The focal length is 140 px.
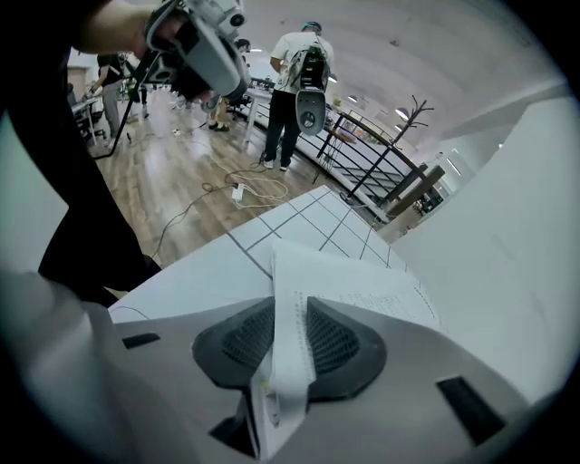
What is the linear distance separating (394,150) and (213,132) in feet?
9.24

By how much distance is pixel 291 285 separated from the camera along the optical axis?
0.15 meters

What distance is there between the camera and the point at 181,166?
1.19 meters

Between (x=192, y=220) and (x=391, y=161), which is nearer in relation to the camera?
(x=192, y=220)

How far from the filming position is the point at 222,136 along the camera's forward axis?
1.80 metres

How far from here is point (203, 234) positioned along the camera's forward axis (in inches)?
36.52

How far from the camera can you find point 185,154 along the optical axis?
4.257 ft

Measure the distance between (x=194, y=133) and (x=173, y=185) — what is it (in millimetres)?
1284

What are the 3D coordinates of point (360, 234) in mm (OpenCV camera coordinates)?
(149, 10, 279)

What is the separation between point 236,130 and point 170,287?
113.53 inches

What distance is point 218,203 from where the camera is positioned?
1.13 m

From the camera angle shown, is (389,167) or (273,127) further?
(389,167)

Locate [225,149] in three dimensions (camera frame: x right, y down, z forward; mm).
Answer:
(-929, -1125, 1626)

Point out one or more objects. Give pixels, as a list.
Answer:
- book (362, 294)

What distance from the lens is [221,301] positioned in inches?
4.76

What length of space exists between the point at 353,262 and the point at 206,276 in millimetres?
217

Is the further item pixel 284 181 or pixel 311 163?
pixel 311 163

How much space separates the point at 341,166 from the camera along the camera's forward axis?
87.20 inches
